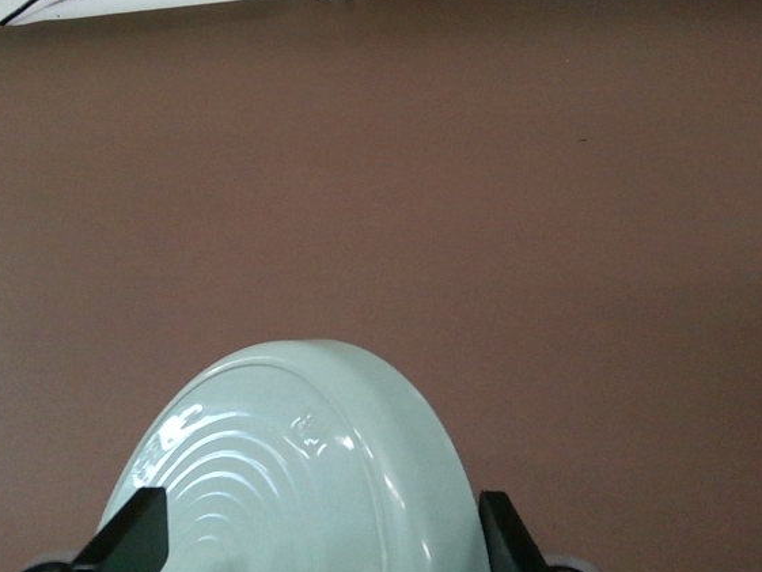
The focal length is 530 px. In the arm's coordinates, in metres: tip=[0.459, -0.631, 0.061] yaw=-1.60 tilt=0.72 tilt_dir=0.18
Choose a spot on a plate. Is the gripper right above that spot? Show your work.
Plate: pixel (309, 472)
Spot straight below the gripper: (324, 501)
Error right in the picture ≈ 0.004 m
Error up in the picture ≈ 0.000 m
Picture right, in the arm's axes = (cos(yaw), sin(yaw)) = (cos(-1.60), sin(-1.60)) = (-0.029, -1.000)
Picture up, in the arm's axes = (-sin(yaw), cos(yaw)) = (1.000, -0.029)
Move = error right × picture right + error up × picture up = 0.004 × (-0.029, -1.000) + 0.000 × (1.000, -0.029) = (0.000, -0.004) m
New position = tip + move = (0.459, -0.631) + (0.000, -0.004) = (0.459, -0.635) m
Length of the move = √(0.000² + (-0.004)²) = 0.004 m
Lined up (within 0.02 m)? 0.004 < 0.02, so yes
